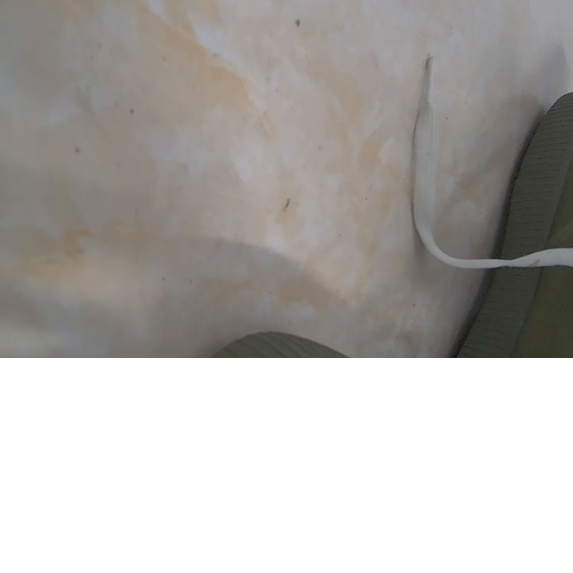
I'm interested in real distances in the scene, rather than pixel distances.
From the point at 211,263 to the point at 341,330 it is 8 cm.
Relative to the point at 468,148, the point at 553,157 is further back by 4 cm.
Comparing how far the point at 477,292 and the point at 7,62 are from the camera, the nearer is the point at 7,62.
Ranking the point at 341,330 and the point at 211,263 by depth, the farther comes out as the point at 341,330.
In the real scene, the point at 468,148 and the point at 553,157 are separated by 8 cm, point to point.
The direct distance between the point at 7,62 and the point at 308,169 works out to 10 cm.
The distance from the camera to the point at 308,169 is 15 cm.
